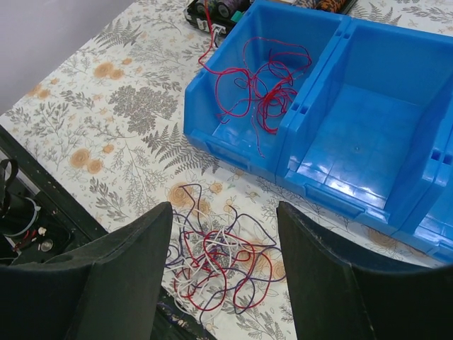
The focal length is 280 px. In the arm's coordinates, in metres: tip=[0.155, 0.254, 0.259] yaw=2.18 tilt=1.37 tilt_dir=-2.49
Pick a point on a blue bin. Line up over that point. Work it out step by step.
Blue bin: at (316, 30)
Where the gripper would land: (262, 274)
Gap right in the image ~ 0.107 m
Gap up in the image ~ 0.326 m
Image right, in the arm's axes = (cos(yaw), sin(yaw)) = (cos(2.18), sin(2.18)) = (-0.572, 0.820)
Image up, in the arm's axes = (-sin(yaw), cos(yaw)) = (-0.820, -0.572)
Move = gap right * image right + gap up * image up = 0.107 * (-0.572, 0.820) + 0.326 * (-0.820, -0.572) = (-0.329, -0.099) m
Goal = tip + move = (0.155, 0.254) + (-0.329, -0.099) = (-0.174, 0.155) m
Distance to move = sqrt((-0.329)**2 + (-0.099)**2) = 0.344 m
Lined up to begin with (within 0.02 m)? 0.344 >= 0.02, so no
